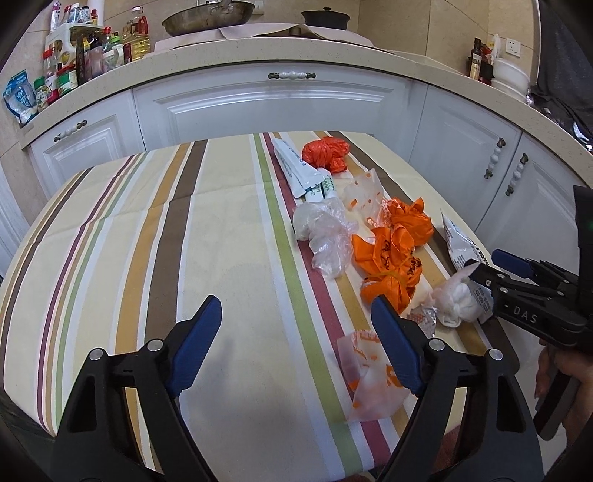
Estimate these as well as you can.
Could you figure out which of the white tissue wad at column 456, row 300 and the translucent orange-printed wrapper at column 371, row 378 is farther away?
A) the white tissue wad B) the translucent orange-printed wrapper
A) the white tissue wad
What depth does the camera see point column 261, row 245 at?
A) 44.2 cm B) 22.0 cm
B) 22.0 cm
How far back from the lens is point column 231, row 396?
A) 47.5 cm B) 6.2 cm C) 24.1 cm D) 12.2 cm
D) 12.2 cm
Tell me: point column 440, row 176 or point column 106, row 202, which is nearer the camera?
A) point column 106, row 202 B) point column 440, row 176
A) point column 106, row 202
Need depth of point column 435, row 186 from the camera.
A) 40.9 cm B) 62.9 cm
B) 62.9 cm
Does point column 321, row 56 lie farther from the camera than point column 408, row 111?
A) Yes B) No
B) No
how far the white tissue wad at column 456, row 300 from the translucent orange-printed wrapper at column 371, row 378
A) 5.9 cm B) 9.7 cm
B) 9.7 cm
